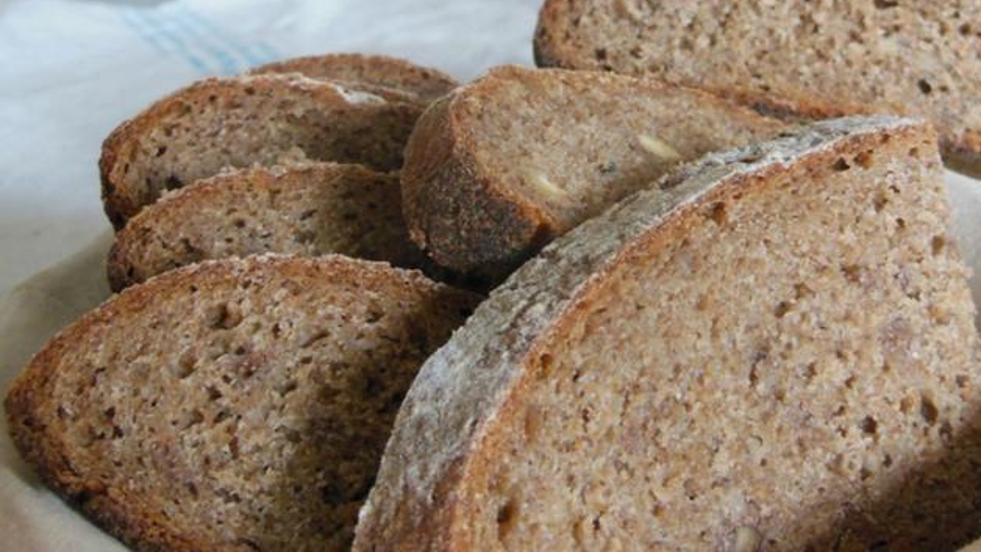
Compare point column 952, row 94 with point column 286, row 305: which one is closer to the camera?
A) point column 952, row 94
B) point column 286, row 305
B
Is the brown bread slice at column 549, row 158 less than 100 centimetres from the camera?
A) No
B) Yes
B
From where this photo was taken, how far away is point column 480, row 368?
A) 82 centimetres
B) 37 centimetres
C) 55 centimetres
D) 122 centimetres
C
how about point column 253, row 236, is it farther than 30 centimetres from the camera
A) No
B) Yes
B
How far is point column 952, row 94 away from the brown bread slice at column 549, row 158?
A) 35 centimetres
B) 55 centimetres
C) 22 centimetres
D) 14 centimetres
D
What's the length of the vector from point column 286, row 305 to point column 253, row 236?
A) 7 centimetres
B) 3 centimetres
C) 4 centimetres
C
